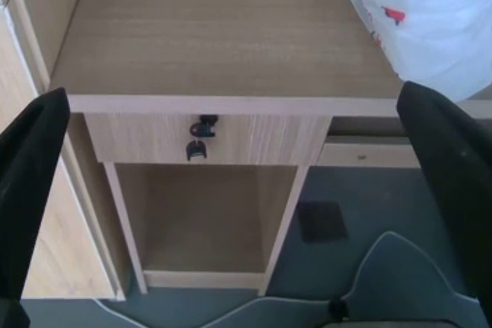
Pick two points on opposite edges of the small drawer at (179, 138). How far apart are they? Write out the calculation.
Real size ≈ 28.7 cm
Edges: (91, 138), (323, 140)
Size in the image = √((323 − 91)² + (140 − 138)²) = 232 px
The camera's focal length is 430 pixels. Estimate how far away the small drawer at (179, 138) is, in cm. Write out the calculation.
Depth = focal length × real size ÷ size in the image = 430 × 28.7 ÷ 232 = 53.2 cm
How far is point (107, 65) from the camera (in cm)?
48.6
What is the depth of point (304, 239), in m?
1.068
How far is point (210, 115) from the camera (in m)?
0.488
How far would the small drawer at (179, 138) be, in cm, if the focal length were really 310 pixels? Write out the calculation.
Depth = focal length × real size ÷ size in the image = 310 × 28.7 ÷ 232 = 38.3 cm
